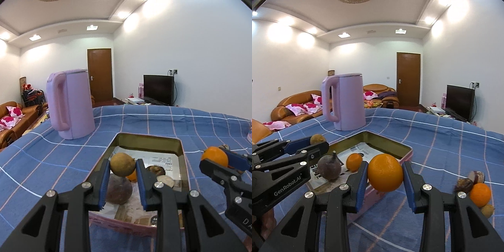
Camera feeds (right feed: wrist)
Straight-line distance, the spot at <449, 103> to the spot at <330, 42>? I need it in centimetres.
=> It comes to 472.2 cm.
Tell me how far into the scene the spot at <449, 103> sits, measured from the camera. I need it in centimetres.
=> About 177.4 cm.
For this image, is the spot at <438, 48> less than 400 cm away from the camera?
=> Yes.
